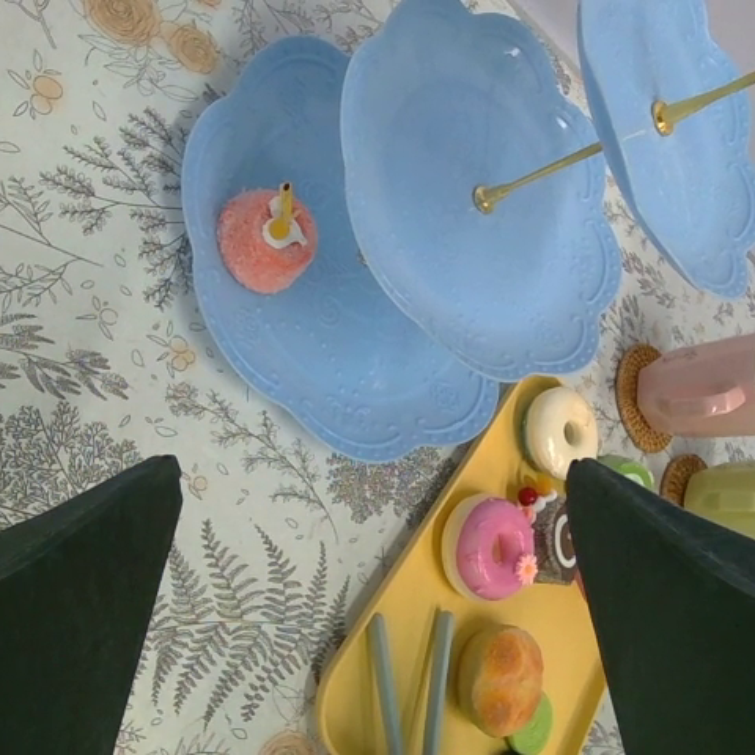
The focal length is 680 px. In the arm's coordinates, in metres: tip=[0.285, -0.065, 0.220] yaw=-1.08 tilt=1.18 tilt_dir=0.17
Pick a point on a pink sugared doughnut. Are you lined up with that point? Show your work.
Pink sugared doughnut: pixel (266, 268)
Going straight down, the gripper lands at: (98, 494)
Offset right in the image ≈ 0.067 m
Offset up in the image ≈ 0.117 m
Image right, in the arm's axes = (cos(yaw), sin(yaw)) = (cos(-1.08), sin(-1.08)) = (0.471, -0.882)
Image up, in the arm's axes = (-sin(yaw), cos(yaw)) = (0.882, 0.471)
Move = offset right × image right + offset up × image up = 0.067 × (0.471, -0.882) + 0.117 × (0.882, 0.471) = (0.135, -0.004) m
Goal = tip + move = (0.285, -0.065) + (0.135, -0.004) = (0.420, -0.069) m
Distance to move = √(0.135² + (-0.004)²) = 0.135 m
Lined up (within 0.02 m)? 0.135 ≥ 0.02, so no
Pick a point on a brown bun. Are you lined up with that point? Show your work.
Brown bun: pixel (499, 680)
Going straight down, the gripper lands at: (98, 494)
Offset right in the image ≈ 0.235 m
Offset up in the image ≈ -0.107 m
Image right, in the arm's axes = (cos(yaw), sin(yaw)) = (cos(-1.08), sin(-1.08)) = (0.471, -0.882)
Image up, in the arm's axes = (-sin(yaw), cos(yaw)) = (0.882, 0.471)
Move = offset right × image right + offset up × image up = 0.235 × (0.471, -0.882) + (-0.107) × (0.882, 0.471) = (0.016, -0.258) m
Goal = tip + move = (0.285, -0.065) + (0.016, -0.258) = (0.301, -0.323) m
Distance to move = √(0.016² + (-0.258)²) = 0.258 m
Lined up (within 0.02 m)? 0.258 ≥ 0.02, so no
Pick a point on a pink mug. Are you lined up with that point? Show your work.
Pink mug: pixel (721, 389)
Going straight down, the gripper lands at: (98, 494)
Offset right in the image ≈ 0.423 m
Offset up in the image ≈ 0.087 m
Image right, in the arm's axes = (cos(yaw), sin(yaw)) = (cos(-1.08), sin(-1.08)) = (0.471, -0.882)
Image up, in the arm's axes = (-sin(yaw), cos(yaw)) = (0.882, 0.471)
Move = offset right × image right + offset up × image up = 0.423 × (0.471, -0.882) + 0.087 × (0.882, 0.471) = (0.276, -0.332) m
Goal = tip + move = (0.285, -0.065) + (0.276, -0.332) = (0.561, -0.397) m
Distance to move = √(0.276² + (-0.332)²) = 0.432 m
Lined up (within 0.02 m)? 0.432 ≥ 0.02, so no
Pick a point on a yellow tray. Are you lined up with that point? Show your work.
Yellow tray: pixel (549, 609)
Going straight down, the gripper lands at: (98, 494)
Offset right in the image ≈ 0.325 m
Offset up in the image ≈ -0.076 m
Image right, in the arm's axes = (cos(yaw), sin(yaw)) = (cos(-1.08), sin(-1.08)) = (0.471, -0.882)
Image up, in the arm's axes = (-sin(yaw), cos(yaw)) = (0.882, 0.471)
Move = offset right × image right + offset up × image up = 0.325 × (0.471, -0.882) + (-0.076) × (0.882, 0.471) = (0.086, -0.322) m
Goal = tip + move = (0.285, -0.065) + (0.086, -0.322) = (0.371, -0.387) m
Distance to move = √(0.086² + (-0.322)²) = 0.333 m
Lined up (within 0.02 m)? 0.333 ≥ 0.02, so no
